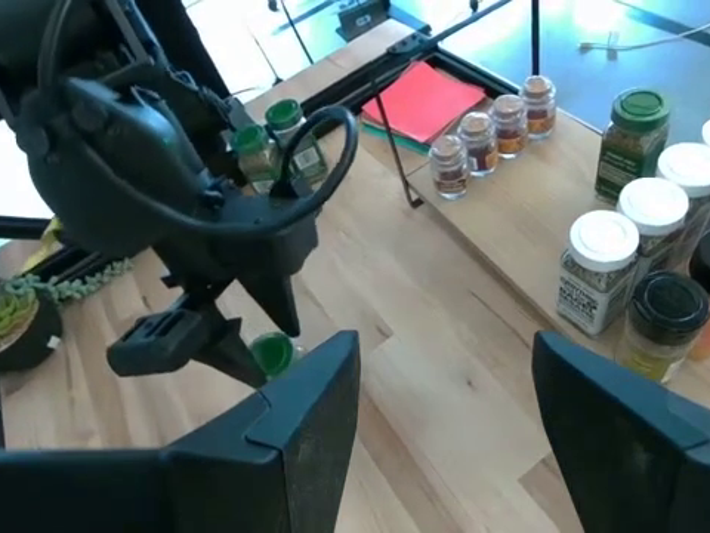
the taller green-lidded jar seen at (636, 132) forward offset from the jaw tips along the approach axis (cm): 31.3
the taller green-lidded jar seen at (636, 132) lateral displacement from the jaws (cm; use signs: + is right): +18.1
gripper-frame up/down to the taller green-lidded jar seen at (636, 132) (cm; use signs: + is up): +2.2
